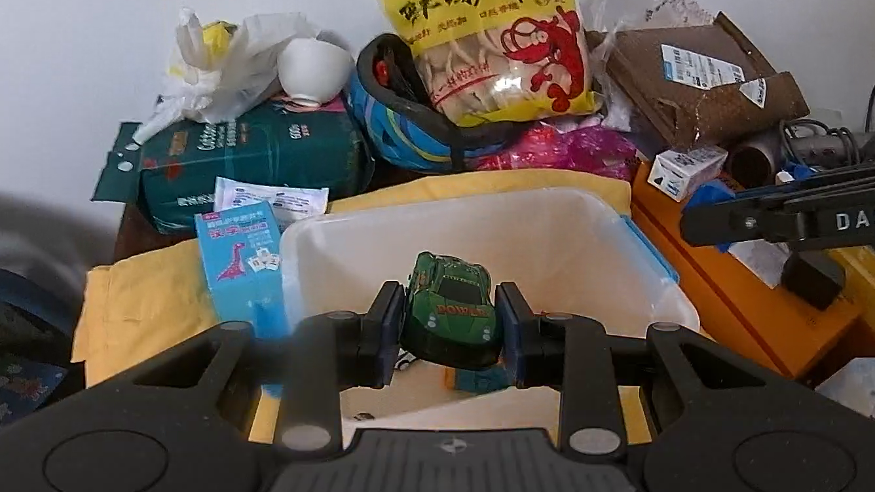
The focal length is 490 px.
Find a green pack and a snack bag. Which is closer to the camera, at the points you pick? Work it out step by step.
Green pack: at (252, 151), depth ≈ 50.8 cm
Snack bag: at (495, 33), depth ≈ 58.3 cm
Depths: 50.8 < 58.3
Closer: green pack
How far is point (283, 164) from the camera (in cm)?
52.3
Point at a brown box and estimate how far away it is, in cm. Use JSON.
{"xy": [698, 86], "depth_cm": 55.0}
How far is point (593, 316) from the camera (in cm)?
42.6
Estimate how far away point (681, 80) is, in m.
0.555
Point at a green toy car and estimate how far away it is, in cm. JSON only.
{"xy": [452, 305], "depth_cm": 13.2}
